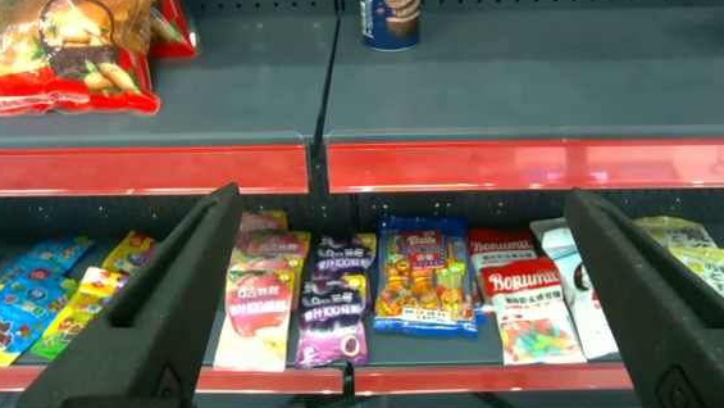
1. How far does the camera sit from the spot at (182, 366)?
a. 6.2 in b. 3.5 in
b.
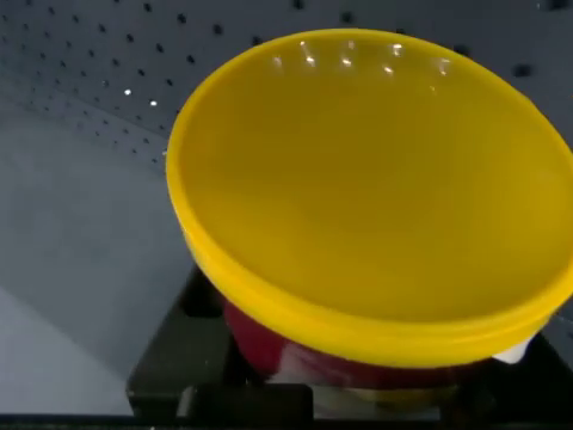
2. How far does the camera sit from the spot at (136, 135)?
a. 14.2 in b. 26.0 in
a.
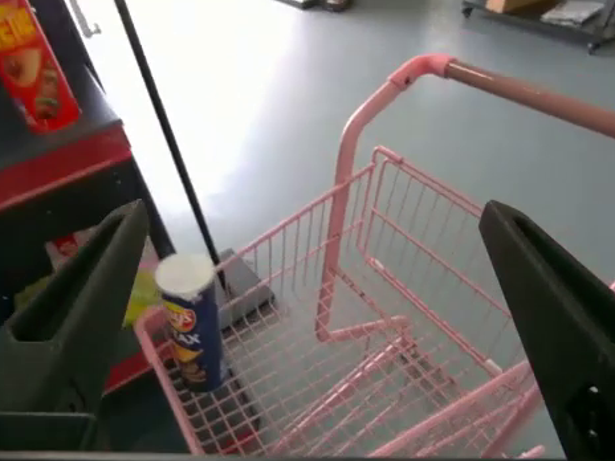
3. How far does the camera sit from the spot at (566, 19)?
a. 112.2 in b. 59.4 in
a.
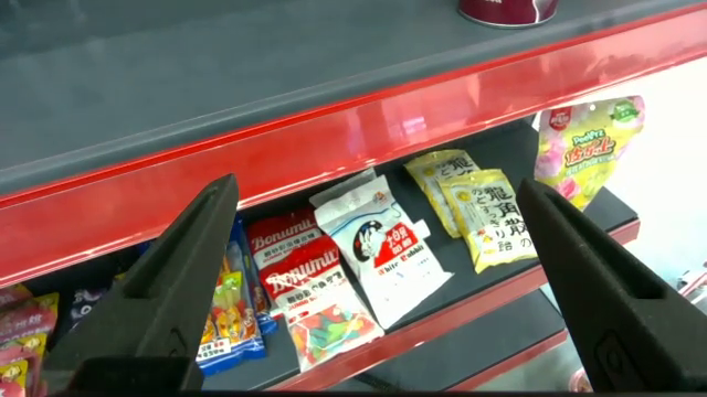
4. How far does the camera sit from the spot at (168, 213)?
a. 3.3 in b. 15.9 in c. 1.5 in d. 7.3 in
d.
